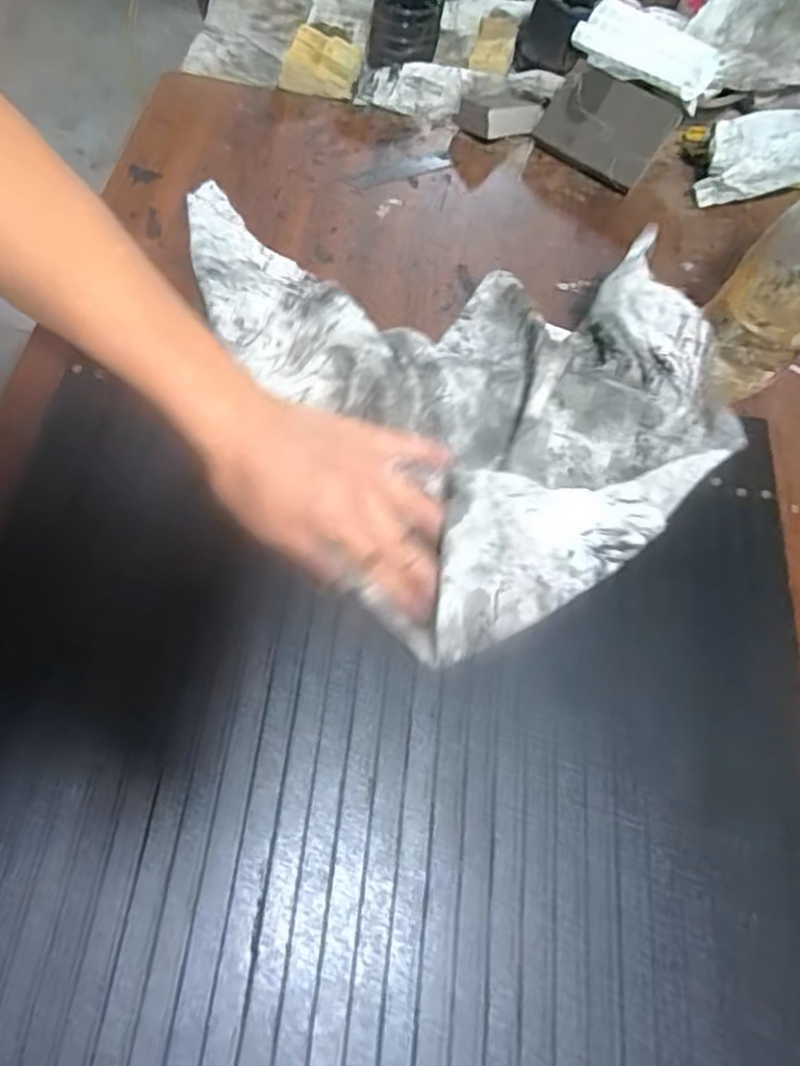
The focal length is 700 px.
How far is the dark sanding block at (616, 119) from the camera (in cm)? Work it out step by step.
Endpoints: (553, 93), (659, 152)
Actual size ~ 10.1 cm
Size in pixels = sqrt((659 - 553)**2 + (152 - 93)**2) = 121 px
Distance = focal length * actual size / size in pixels = 700 * 10.1 / 121 = 58.4 cm
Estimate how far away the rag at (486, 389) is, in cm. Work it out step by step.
Endpoints: (211, 183), (473, 657)
Actual size ~ 37.2 cm
Size in pixels = sqrt((473 - 211)**2 + (657 - 183)**2) = 542 px
Distance = focal length * actual size / size in pixels = 700 * 37.2 / 542 = 48.0 cm
